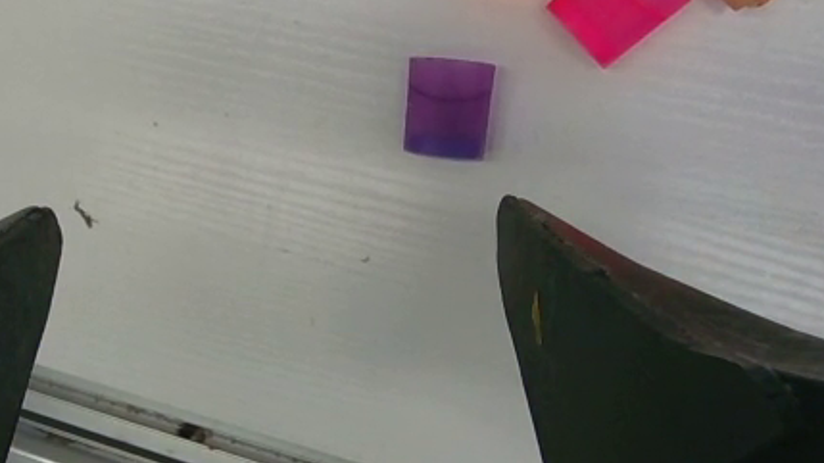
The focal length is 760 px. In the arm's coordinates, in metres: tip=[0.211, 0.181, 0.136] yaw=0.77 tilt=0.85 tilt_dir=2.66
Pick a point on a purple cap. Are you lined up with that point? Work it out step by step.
Purple cap: at (448, 89)
Spot straight below the gripper: (398, 154)
Error right in the image ≈ 0.019 m
Error up in the image ≈ 0.022 m
Image right, in the arm's axes = (cos(yaw), sin(yaw)) = (cos(0.77), sin(0.77)) = (0.718, 0.696)
Image up, in the arm's axes = (-sin(yaw), cos(yaw)) = (-0.696, 0.718)
Move = error right × image right + error up × image up = 0.019 × (0.718, 0.696) + 0.022 × (-0.696, 0.718) = (-0.002, 0.029) m
Goal = tip + move = (0.211, 0.181) + (-0.002, 0.029) = (0.209, 0.210) m
Length of the move = √((-0.002)² + 0.029²) = 0.029 m
Lined up (within 0.02 m)? 0.029 ≥ 0.02, so no
